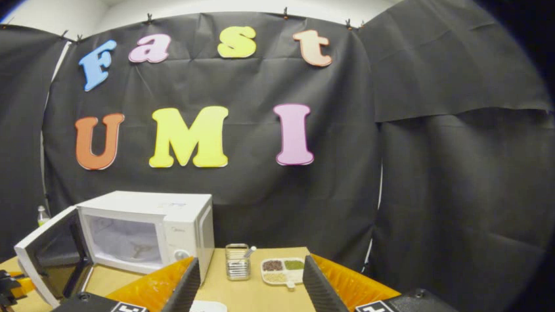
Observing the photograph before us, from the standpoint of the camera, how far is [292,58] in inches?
44.12

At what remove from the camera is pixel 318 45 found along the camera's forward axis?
1.159m

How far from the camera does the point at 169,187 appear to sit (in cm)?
94.6

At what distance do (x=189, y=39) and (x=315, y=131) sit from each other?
946 millimetres

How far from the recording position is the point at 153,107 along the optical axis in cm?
93.3

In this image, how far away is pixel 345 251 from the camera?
1111 mm

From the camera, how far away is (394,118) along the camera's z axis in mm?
1014

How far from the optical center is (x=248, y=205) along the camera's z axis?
1.028m

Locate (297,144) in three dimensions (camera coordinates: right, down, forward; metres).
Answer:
(0.102, -0.069, 1.090)

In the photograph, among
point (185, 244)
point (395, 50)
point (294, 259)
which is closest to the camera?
point (185, 244)

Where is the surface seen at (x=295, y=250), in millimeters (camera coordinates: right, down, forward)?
(97, 481, 880)

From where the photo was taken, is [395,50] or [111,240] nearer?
[111,240]

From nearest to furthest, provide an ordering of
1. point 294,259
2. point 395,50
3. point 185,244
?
point 185,244, point 294,259, point 395,50

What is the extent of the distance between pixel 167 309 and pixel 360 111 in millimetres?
1285

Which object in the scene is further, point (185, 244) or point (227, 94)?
point (227, 94)

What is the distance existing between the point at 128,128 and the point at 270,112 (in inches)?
29.54

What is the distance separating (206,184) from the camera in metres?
0.992

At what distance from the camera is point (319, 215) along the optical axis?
1.097 m

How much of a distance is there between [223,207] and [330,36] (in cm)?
137.6

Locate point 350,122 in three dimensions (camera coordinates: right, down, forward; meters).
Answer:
(0.417, -0.220, 1.153)

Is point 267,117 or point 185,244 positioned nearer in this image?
point 185,244

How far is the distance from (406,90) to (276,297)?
45.56 inches

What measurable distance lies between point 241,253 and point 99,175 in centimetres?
89.3
